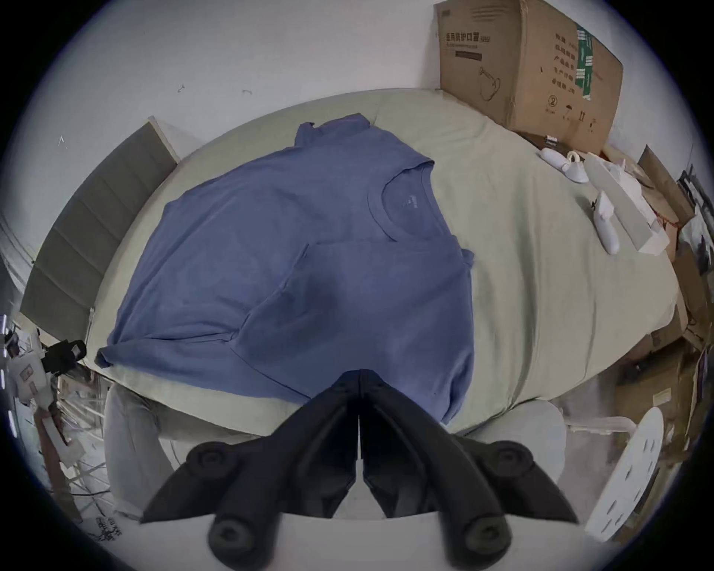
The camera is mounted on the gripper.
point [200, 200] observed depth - 39.3 centimetres
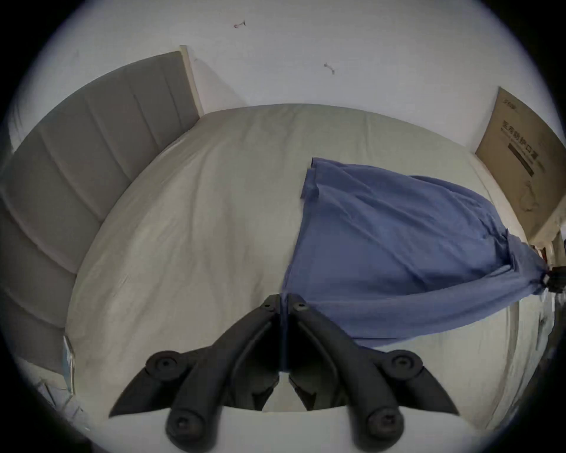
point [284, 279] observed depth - 18.2 centimetres
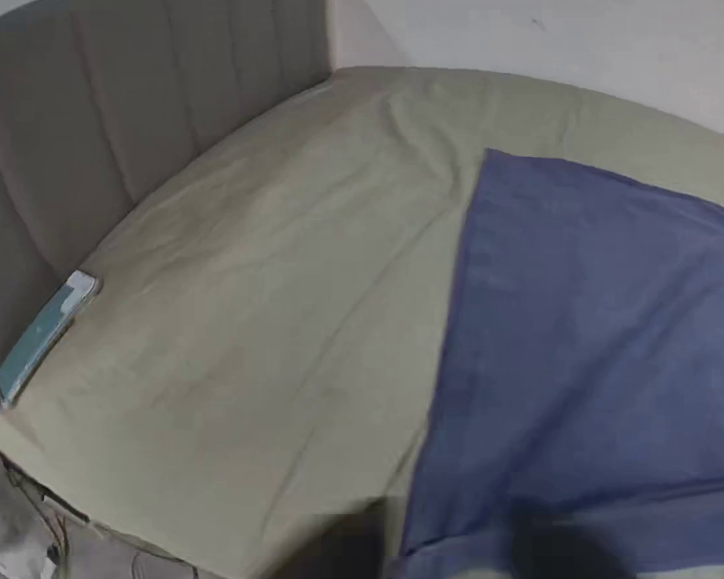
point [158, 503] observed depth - 18.8 centimetres
